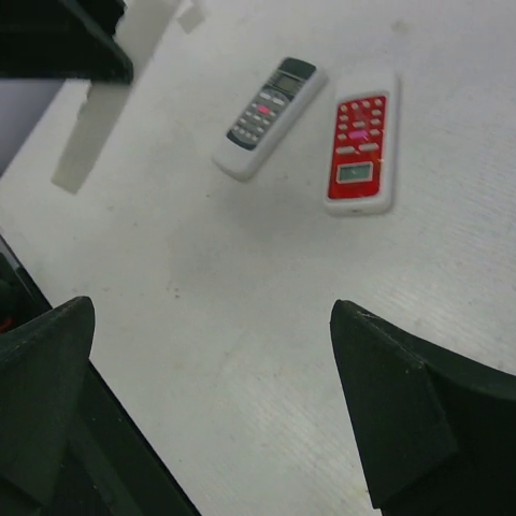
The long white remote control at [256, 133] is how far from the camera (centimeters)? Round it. 41 centimeters
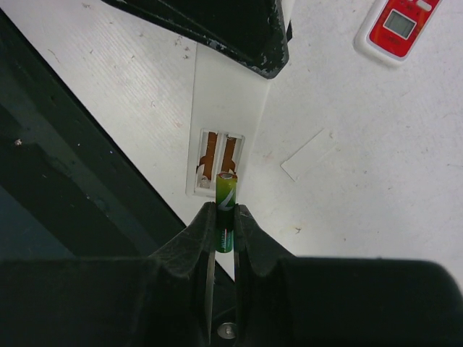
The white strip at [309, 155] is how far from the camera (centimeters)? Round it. 31 centimeters
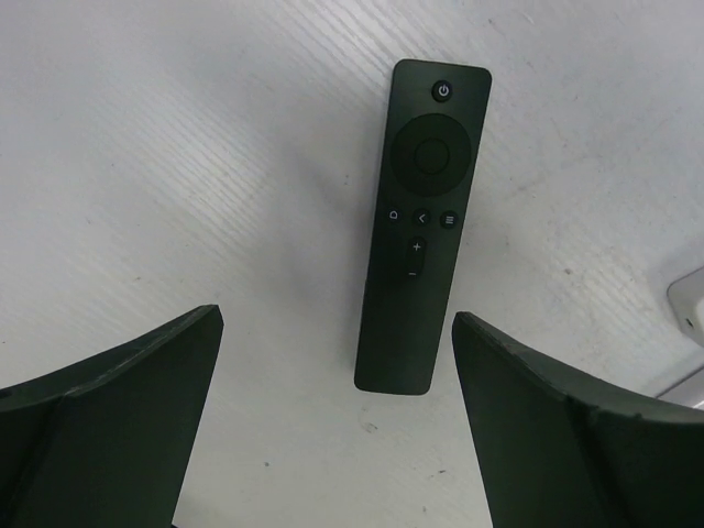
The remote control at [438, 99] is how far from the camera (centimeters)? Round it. 16 centimeters
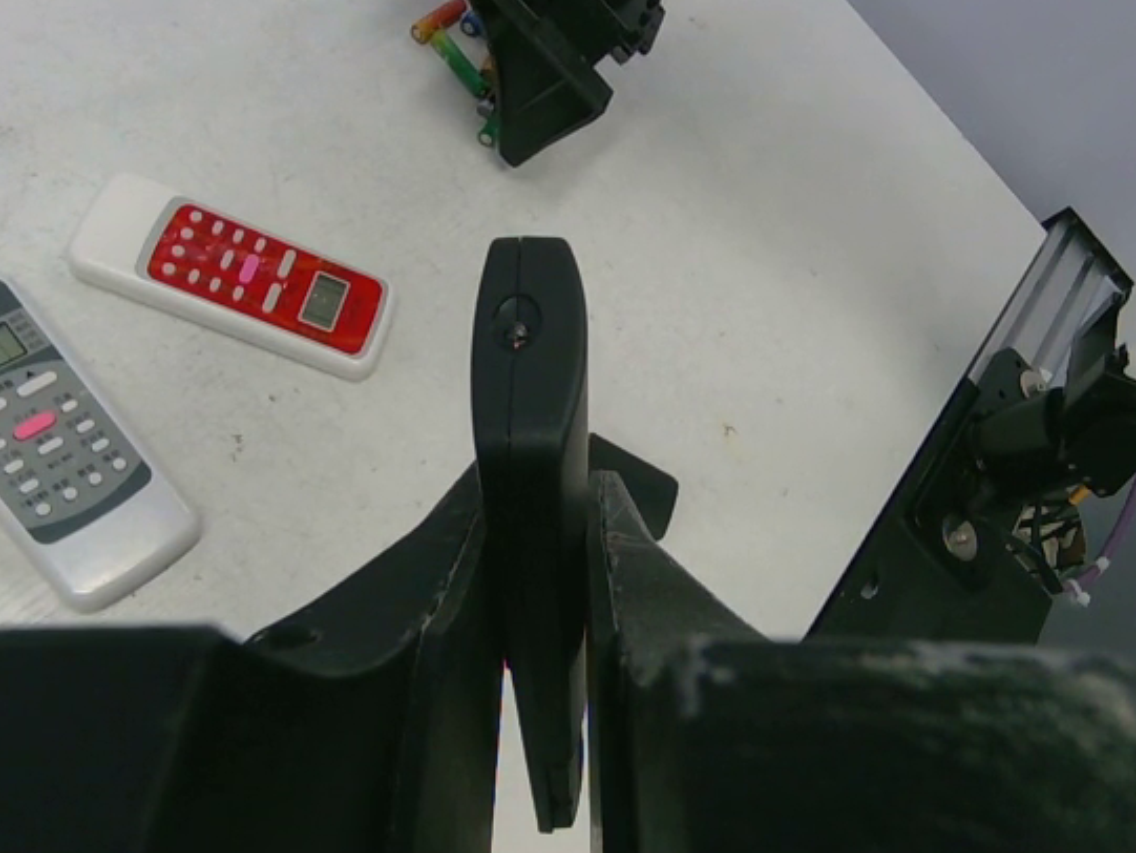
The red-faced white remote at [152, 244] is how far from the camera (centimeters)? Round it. 35 centimeters
